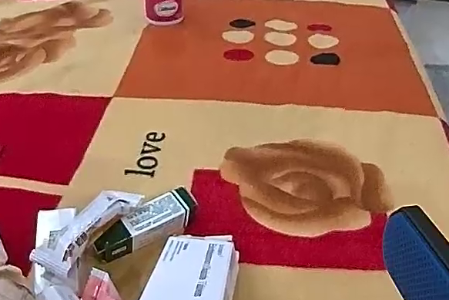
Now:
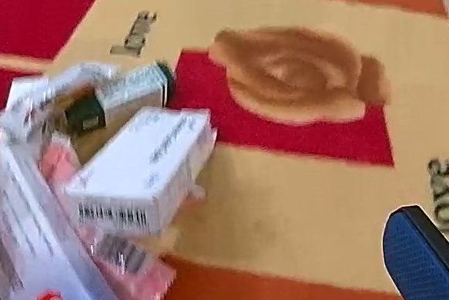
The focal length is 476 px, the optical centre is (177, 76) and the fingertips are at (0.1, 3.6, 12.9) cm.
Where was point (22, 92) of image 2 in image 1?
[52, 225]
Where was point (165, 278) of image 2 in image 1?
out of view
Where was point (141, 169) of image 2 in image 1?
out of view
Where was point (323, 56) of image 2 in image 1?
[327, 168]
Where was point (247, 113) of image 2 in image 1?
[264, 230]
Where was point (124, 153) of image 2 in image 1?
[167, 287]
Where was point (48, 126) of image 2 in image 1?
[83, 258]
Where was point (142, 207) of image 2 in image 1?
out of view
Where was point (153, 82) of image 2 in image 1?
[177, 209]
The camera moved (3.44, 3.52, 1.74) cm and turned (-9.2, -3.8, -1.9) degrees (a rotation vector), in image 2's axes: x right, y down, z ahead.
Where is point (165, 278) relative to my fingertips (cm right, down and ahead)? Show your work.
Same point in image 1: out of view, so can't triangulate
Depth: about 20.8 cm
Right of the camera: about -0.6 cm
Down from the camera: about 9.4 cm
Offset = (right, down, depth) - fingertips = (-0.6, 9.4, 20.8) - (0.1, 3.6, 12.9) = (-0.7, 5.8, 7.9) cm
Between the fingers? no
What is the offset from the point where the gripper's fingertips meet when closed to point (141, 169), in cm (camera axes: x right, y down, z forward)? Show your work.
Same point in image 1: out of view, so can't triangulate
Depth: about 21.3 cm
Right of the camera = (x - centre x) * depth / focal length = (141 - 177) * 21.3 / 476 = -1.6 cm
Down from the camera = (y - centre y) * depth / focal length = (169 - 76) * 21.3 / 476 = 4.2 cm
Offset = (right, down, depth) - fingertips = (-1.6, 4.2, 21.3) - (0.1, 3.6, 12.9) = (-1.7, 0.6, 8.4) cm
Between the fingers? no
